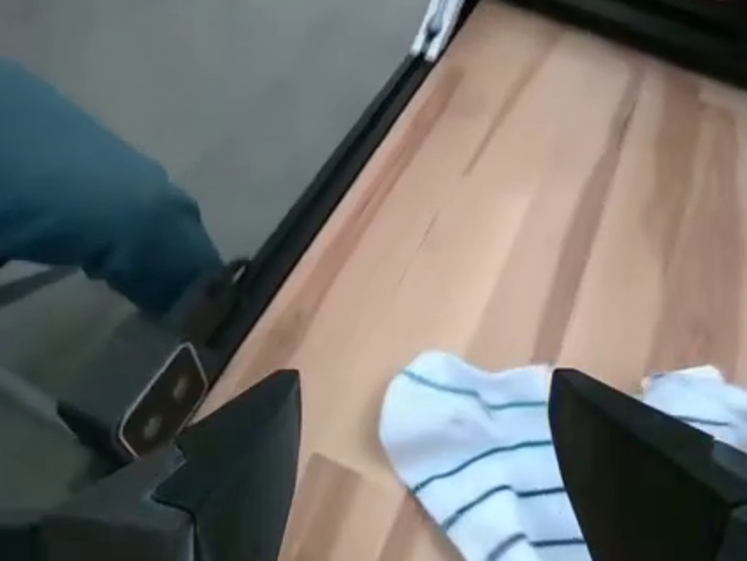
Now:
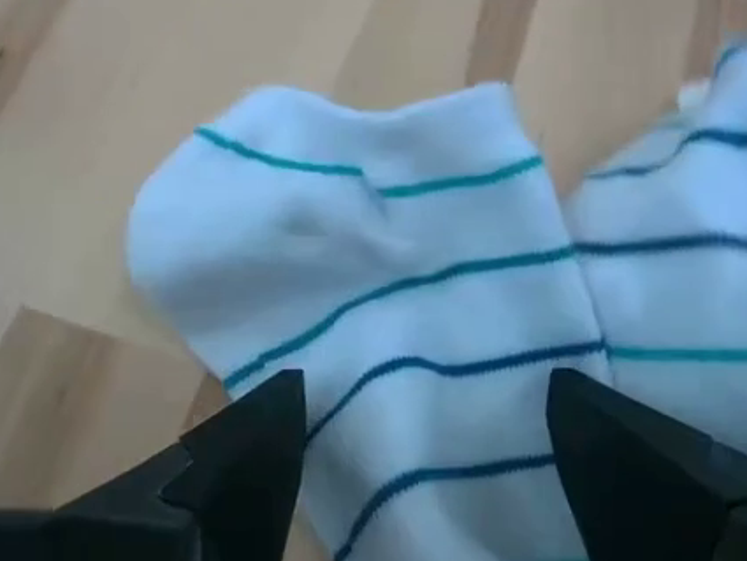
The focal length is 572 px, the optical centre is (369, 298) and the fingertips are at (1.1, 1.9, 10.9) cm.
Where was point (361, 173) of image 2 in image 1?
[477, 395]
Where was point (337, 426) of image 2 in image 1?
[469, 516]
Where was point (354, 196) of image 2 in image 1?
[475, 406]
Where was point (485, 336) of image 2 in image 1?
[538, 478]
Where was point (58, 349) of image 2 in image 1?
[331, 479]
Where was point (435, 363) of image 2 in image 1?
[515, 489]
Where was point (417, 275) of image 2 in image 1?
[505, 445]
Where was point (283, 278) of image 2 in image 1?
[443, 442]
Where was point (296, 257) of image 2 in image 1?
[449, 433]
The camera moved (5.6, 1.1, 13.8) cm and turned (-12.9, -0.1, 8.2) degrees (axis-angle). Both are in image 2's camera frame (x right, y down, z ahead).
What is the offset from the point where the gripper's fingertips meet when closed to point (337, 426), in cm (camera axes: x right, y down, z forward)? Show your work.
Match in image 1: (469, 516)
Lens distortion: small
Corrected for the turn = (469, 516) rotated by (12.9, 0.1, -8.2) degrees = (484, 363)
Disparity in x = 484 - 337 = 147 px
Pixels from centre = 484 - 369 = 115 px
Depth = (focal length × move right - pixels from centre × move ahead) / disparity = (572 × 5.6 - 115 × 13.8) / 147 = (3203.2 - 1587) / 147 = 1616.2 / 147 = 11.0 cm
Right of the camera = (x - centre x) × depth / focal length = (337 - 369) × 11.0 / 572 = -0.6 cm
Down from the camera = (y - centre y) × depth / focal length = (426 - 298) × 11.0 / 572 = 2.5 cm
Offset = (right, down, depth) - fingertips = (-0.6, 2.5, 11.0) - (1.1, 1.9, 10.9) = (-1.7, 0.6, 0.1) cm
Between the fingers? yes
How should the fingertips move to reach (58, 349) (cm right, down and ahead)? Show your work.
Match in image 1: (331, 479)
Lens distortion: small
Corrected for the turn = (331, 479) rotated by (12.9, 0.1, -8.2) degrees = (350, 348)
Disparity in x = 350 - 58 = 292 px
Pixels from centre = 350 - 369 = -19 px
Depth = (focal length × move right - pixels from centre × move ahead) / disparity = (572 × 5.6 - (-19) × 13.8) / 292 = (3203.2 - (-262.2)) / 292 = 3465.4 / 292 = 11.9 cm
Right of the camera = (x - centre x) × depth / focal length = (58 - 369) × 11.9 / 572 = -6.5 cm
Down from the camera = (y - centre y) × depth / focal length = (349 - 298) × 11.9 / 572 = 1.1 cm
Offset = (right, down, depth) - fingertips = (-6.5, 1.1, 11.9) - (1.1, 1.9, 10.9) = (-7.6, -0.8, 1.0) cm
Between the fingers? no
